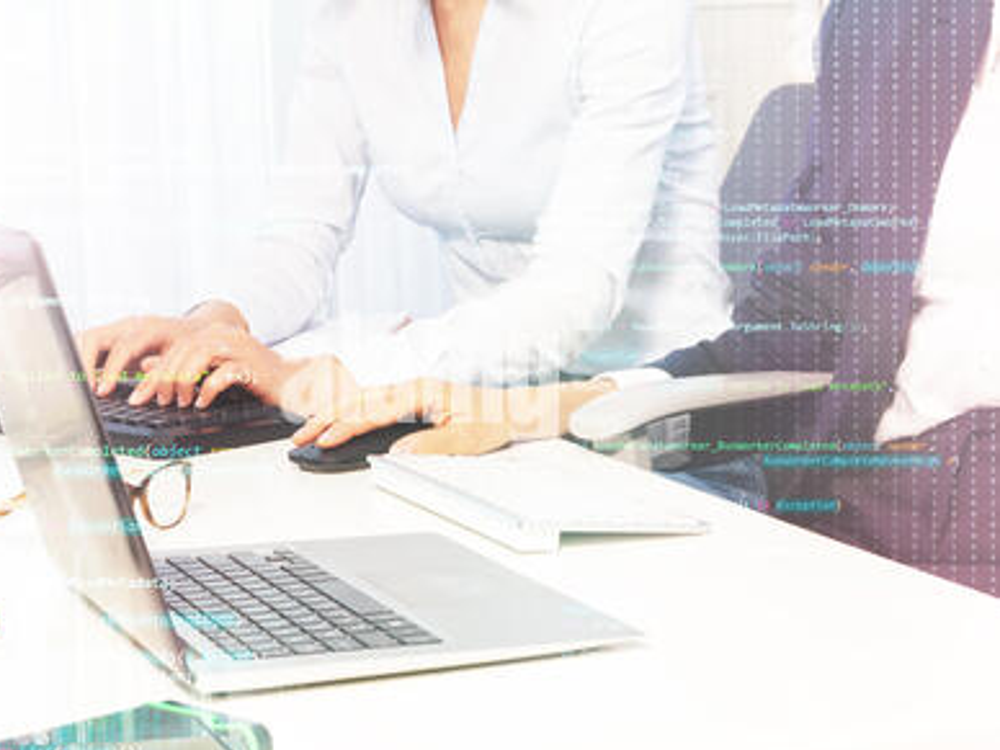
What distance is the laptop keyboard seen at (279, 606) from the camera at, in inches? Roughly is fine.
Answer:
Roughly 42 in from the viewpoint.
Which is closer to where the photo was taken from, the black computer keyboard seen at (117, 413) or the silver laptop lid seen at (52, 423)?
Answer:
The silver laptop lid, by the look of it.
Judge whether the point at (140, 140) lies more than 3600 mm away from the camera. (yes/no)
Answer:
No
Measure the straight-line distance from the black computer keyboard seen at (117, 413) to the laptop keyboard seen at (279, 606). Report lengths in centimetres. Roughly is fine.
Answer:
Somewhere around 58 cm.
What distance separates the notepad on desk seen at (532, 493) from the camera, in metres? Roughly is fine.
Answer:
The notepad on desk seen at (532, 493) sits about 1.31 m away.
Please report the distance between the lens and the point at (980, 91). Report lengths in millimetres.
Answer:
Around 1883 mm.
